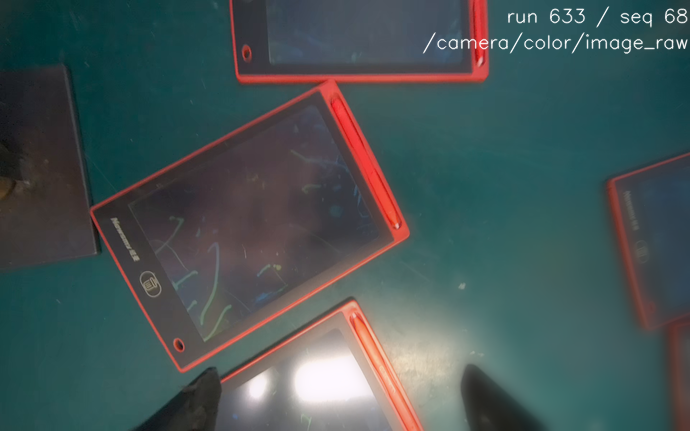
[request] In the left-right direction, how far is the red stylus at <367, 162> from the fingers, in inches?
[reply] 0.9 right
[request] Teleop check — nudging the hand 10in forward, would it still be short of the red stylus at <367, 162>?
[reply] No
